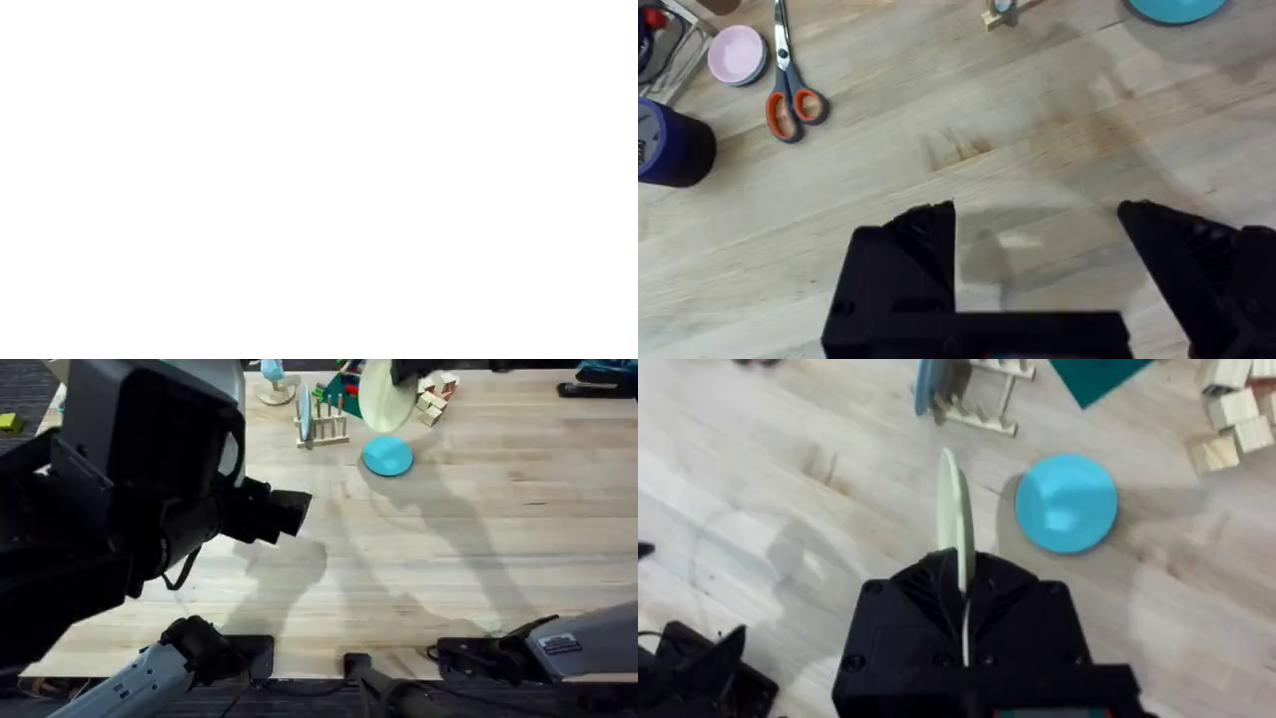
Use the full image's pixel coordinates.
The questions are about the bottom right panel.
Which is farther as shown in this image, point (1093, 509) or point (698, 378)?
point (698, 378)

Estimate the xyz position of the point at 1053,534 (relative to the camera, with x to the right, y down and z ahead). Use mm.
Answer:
(108, 1, 430)

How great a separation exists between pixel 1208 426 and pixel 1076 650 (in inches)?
15.46

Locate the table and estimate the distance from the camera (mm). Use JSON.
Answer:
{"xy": [788, 509], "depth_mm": 506}

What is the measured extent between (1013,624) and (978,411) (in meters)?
0.350

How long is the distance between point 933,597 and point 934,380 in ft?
0.954

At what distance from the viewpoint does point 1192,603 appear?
16.11 inches

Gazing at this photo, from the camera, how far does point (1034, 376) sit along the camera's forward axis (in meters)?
0.429

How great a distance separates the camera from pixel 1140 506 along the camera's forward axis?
1.364ft

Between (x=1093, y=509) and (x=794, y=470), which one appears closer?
(x=1093, y=509)

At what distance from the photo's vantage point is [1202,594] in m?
0.407

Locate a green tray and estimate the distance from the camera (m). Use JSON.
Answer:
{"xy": [1096, 374], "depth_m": 0.415}

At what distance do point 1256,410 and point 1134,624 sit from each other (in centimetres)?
25.3

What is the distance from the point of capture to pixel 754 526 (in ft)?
1.698

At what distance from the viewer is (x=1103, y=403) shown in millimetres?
418

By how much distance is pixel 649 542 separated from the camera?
1.821 feet

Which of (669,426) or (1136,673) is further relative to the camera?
(669,426)

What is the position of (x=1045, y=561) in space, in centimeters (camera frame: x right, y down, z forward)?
(10.1, 3.4, 44.0)

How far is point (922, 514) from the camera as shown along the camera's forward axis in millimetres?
468

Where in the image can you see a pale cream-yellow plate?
(954,509)
